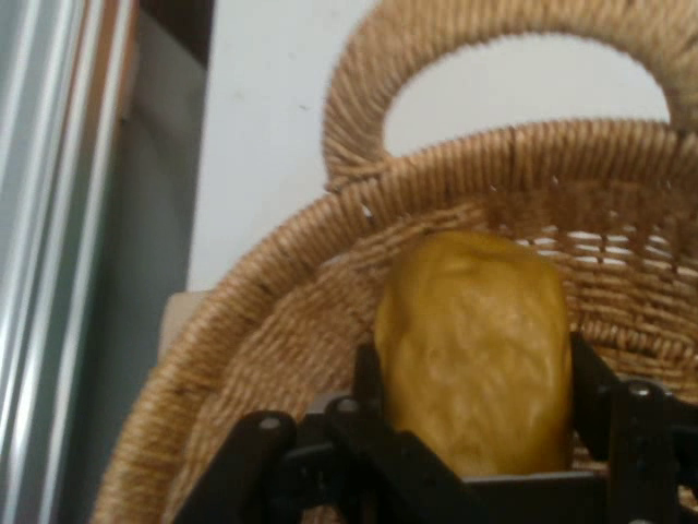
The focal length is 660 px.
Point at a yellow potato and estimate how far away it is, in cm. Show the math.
Location: (474, 349)
Edge pixels: (378, 358), (571, 348)
Size in pixels = sqrt((571 - 378)^2 + (358 - 348)^2) = 193 px
Actual size ≈ 4.8 cm
Depth = focal length * actual size / size in pixels = 660 * 4.8 / 193 = 16.4 cm
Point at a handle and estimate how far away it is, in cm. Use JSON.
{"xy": [491, 66], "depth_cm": 29.3}
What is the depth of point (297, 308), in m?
0.220
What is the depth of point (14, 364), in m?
0.416
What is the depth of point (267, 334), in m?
0.218
